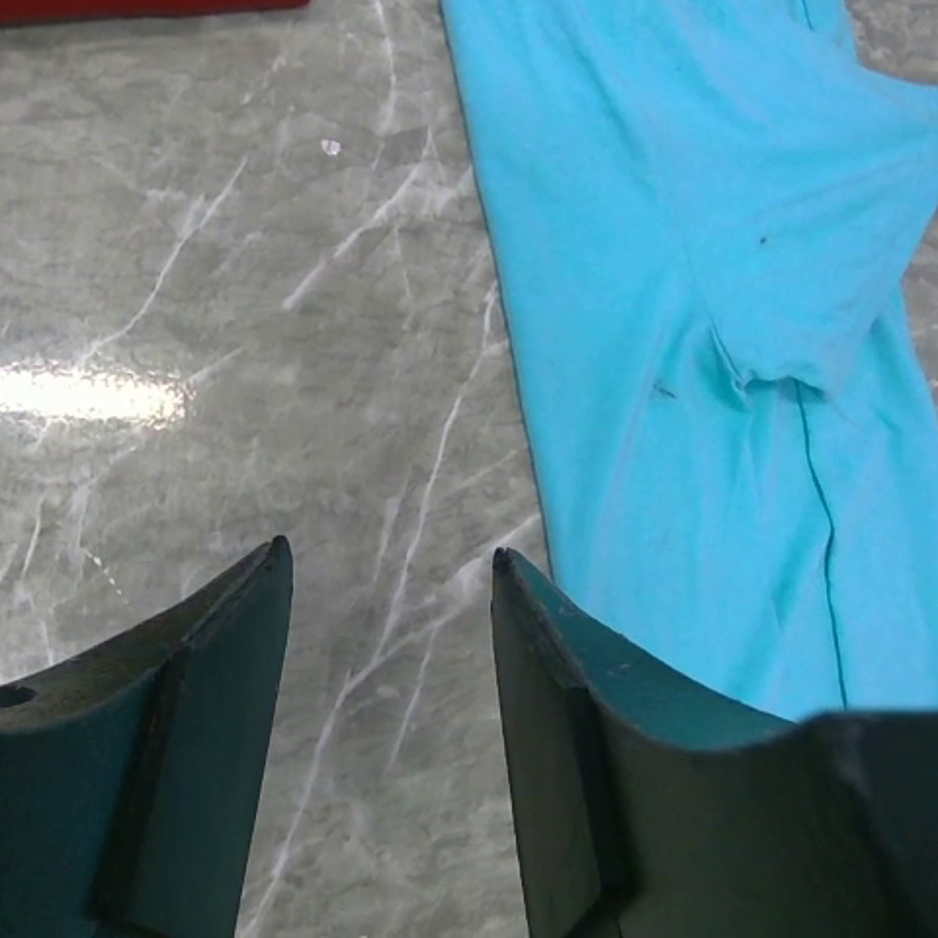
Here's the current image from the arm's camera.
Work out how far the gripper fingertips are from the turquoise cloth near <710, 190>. 28 centimetres
